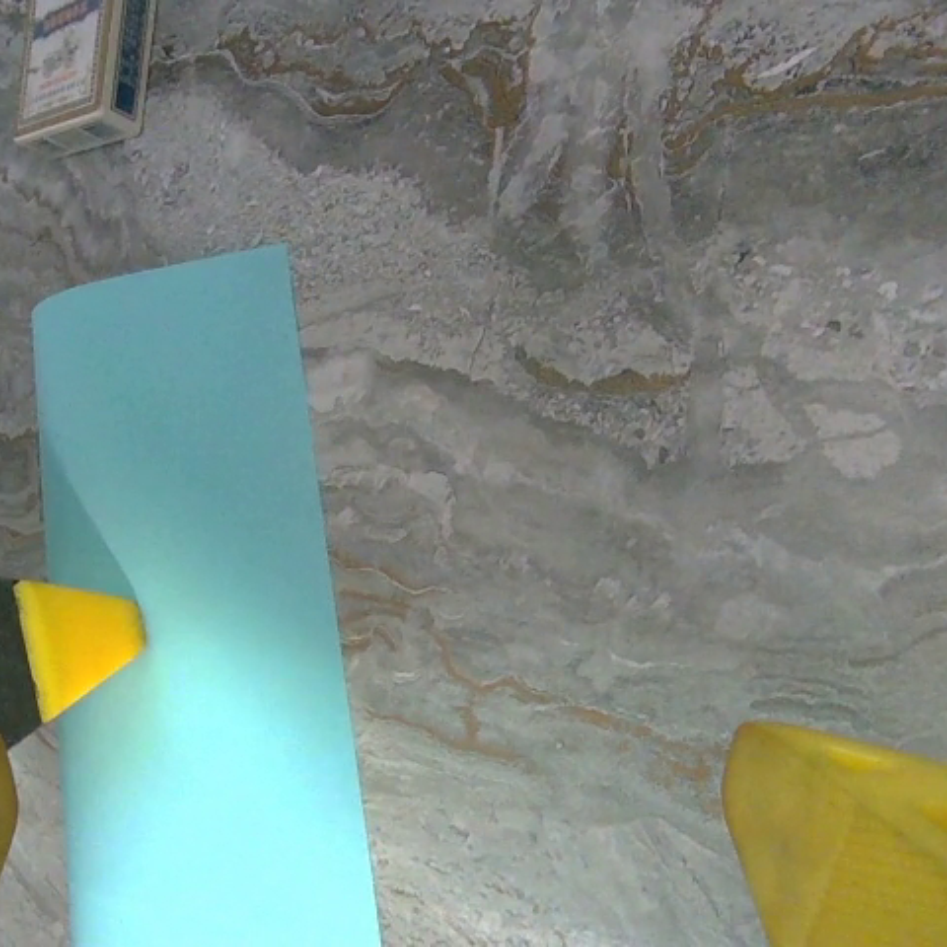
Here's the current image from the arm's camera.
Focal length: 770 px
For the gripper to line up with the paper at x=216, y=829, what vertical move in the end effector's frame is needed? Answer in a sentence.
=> Seen from the wrist camera, the paper sits off the gripper axis vertically, at 116 millimeters down.
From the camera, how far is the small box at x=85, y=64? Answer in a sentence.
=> The range from the camera to the small box is 274 millimeters.
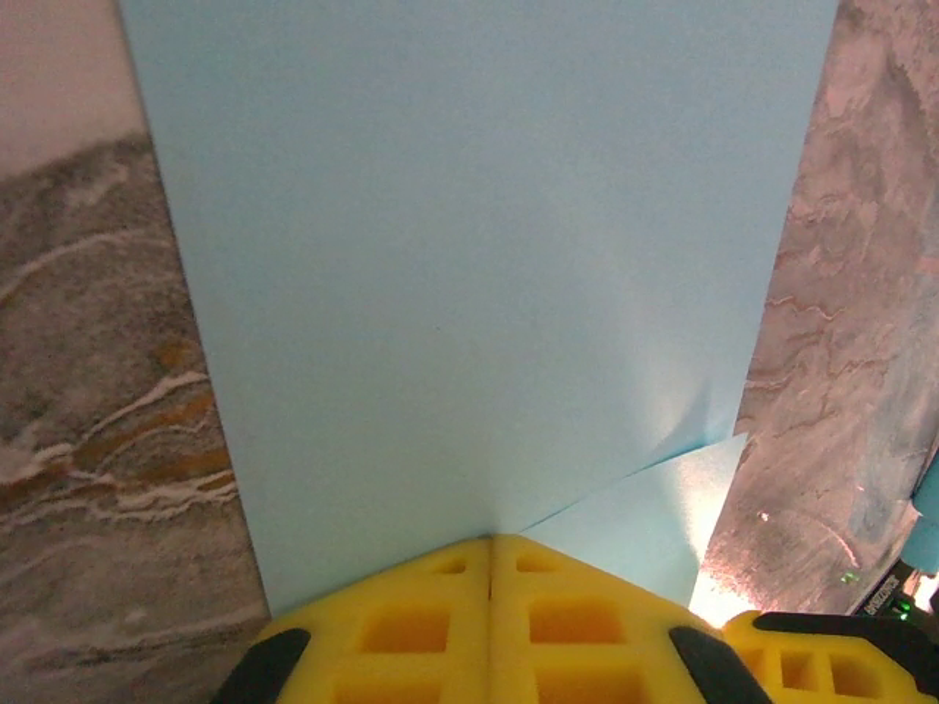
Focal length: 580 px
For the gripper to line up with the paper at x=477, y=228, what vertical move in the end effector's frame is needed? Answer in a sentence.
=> Seen from the wrist camera, the paper at x=477, y=228 sits off the gripper axis vertically, at 55 millimeters up.
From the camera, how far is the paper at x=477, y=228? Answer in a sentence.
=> The range from the camera to the paper at x=477, y=228 is 69 millimeters.
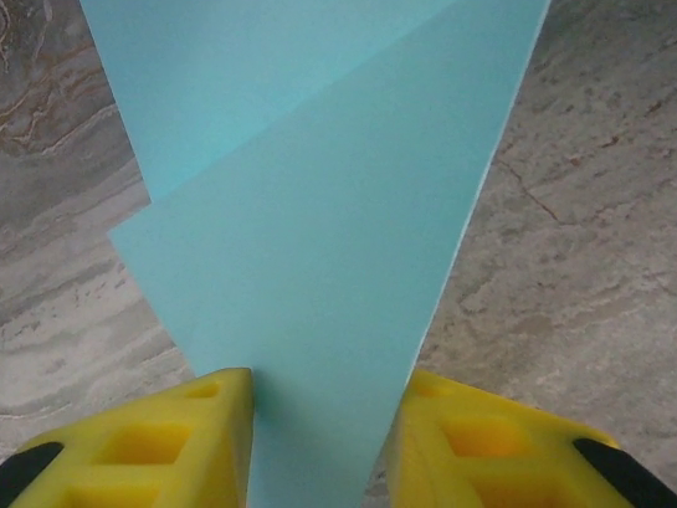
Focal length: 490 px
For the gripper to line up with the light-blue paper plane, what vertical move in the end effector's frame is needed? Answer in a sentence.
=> Seen from the wrist camera, the light-blue paper plane sits off the gripper axis vertically, at 53 millimeters up.
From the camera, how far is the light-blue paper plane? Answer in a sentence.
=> The range from the camera to the light-blue paper plane is 112 millimeters.
